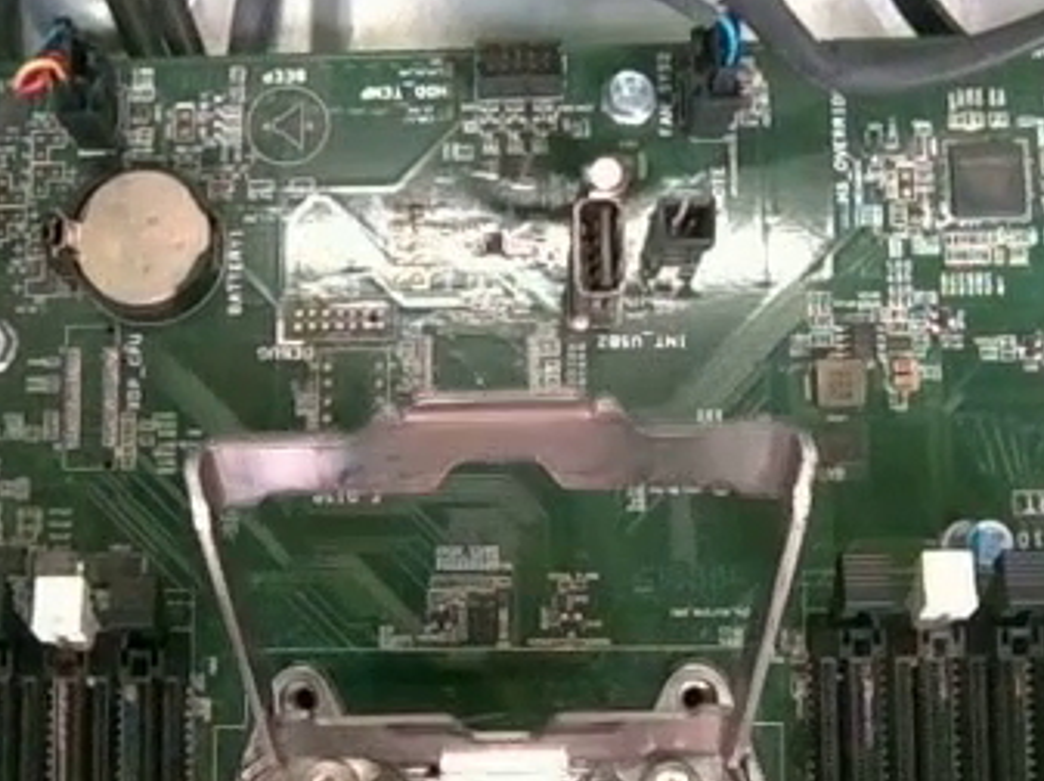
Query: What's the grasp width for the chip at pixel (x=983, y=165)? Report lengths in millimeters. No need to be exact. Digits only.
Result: 11
